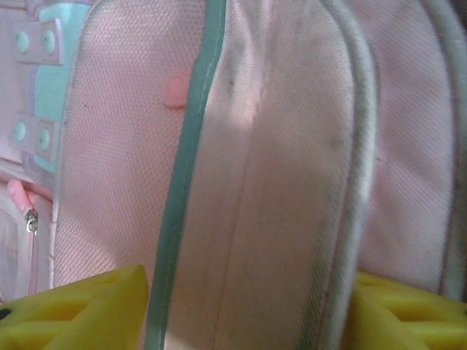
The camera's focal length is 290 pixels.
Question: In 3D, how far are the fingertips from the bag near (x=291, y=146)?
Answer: 4.7 cm.

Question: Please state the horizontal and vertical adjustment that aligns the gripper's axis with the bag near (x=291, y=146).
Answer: 1.6 cm to the right and 4.3 cm up.

